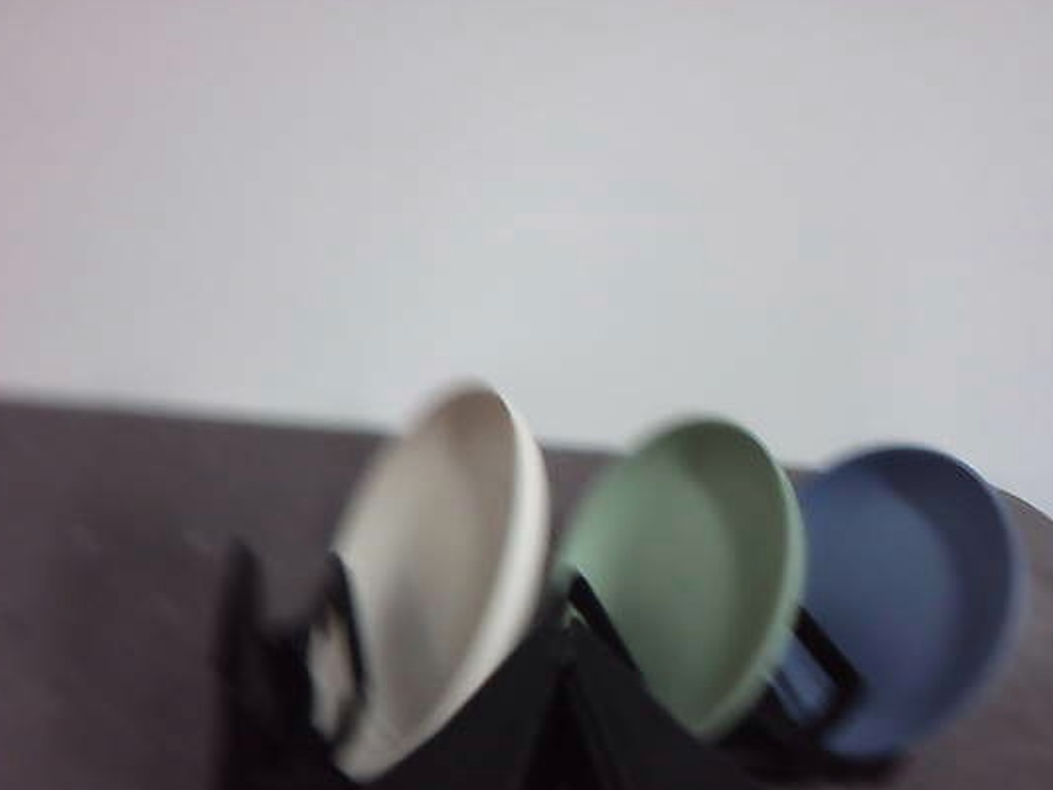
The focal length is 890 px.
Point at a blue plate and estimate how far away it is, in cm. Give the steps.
Position in the image: (915, 559)
Edges: (896, 446), (933, 728)
Span in the image = √((933 - 896)² + (728 - 446)²) = 284 px
Physical span ≈ 17.8 cm
Distance from the camera = focal length × physical span / span in the image = 890 × 17.8 / 284 = 55.8 cm
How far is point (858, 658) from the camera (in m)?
0.566
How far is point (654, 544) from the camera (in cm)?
53.7
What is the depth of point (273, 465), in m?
0.696
